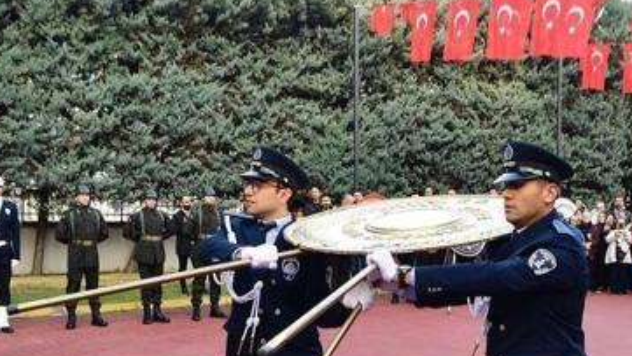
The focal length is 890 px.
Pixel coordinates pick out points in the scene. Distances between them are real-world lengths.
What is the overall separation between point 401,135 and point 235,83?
4354mm

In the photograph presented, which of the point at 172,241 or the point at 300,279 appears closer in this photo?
the point at 300,279

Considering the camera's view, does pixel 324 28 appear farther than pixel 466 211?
Yes

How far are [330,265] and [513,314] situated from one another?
1164mm

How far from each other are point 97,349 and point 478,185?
47.5ft

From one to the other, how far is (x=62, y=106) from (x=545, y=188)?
674 inches

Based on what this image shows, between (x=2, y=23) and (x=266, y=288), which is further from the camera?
(x=2, y=23)

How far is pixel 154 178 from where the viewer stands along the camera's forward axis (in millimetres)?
20342

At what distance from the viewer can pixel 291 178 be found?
13.5ft

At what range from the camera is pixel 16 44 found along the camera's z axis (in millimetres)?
19141

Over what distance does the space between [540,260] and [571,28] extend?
601 inches

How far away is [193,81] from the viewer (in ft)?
69.1

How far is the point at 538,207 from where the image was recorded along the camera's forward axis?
3.38 metres

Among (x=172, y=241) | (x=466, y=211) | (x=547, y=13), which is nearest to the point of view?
(x=466, y=211)

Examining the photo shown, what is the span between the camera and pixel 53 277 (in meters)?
19.6

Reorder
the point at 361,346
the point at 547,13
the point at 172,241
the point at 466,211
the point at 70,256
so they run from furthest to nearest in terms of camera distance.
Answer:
1. the point at 172,241
2. the point at 547,13
3. the point at 70,256
4. the point at 361,346
5. the point at 466,211

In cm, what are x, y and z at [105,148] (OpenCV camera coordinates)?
(-447, -61, 1998)

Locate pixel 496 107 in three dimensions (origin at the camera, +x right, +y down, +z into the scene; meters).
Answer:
(4.83, -1.89, 23.56)

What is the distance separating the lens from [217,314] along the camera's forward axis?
1383 centimetres

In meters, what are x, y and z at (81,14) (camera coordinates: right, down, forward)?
(-4.89, -3.41, 19.92)

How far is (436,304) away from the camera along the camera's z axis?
129 inches

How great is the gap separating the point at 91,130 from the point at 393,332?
10046mm

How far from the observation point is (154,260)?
14059 millimetres
